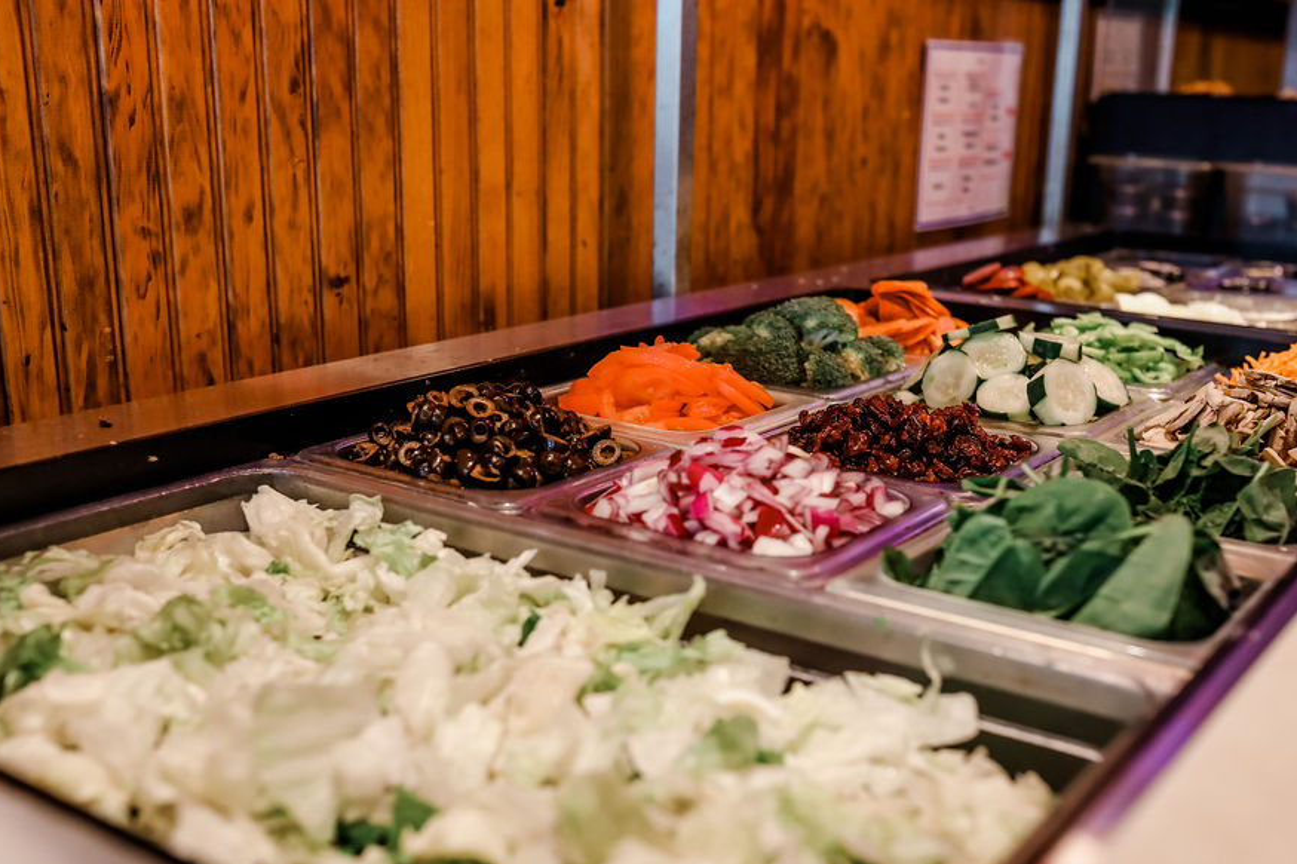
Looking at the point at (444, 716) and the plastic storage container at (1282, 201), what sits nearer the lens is the point at (444, 716).
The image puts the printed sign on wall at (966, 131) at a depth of 3.16m.
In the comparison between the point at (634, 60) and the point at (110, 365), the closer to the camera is the point at (110, 365).
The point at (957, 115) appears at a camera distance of 3.12m.
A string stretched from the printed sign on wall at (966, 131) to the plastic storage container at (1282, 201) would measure 0.53m.
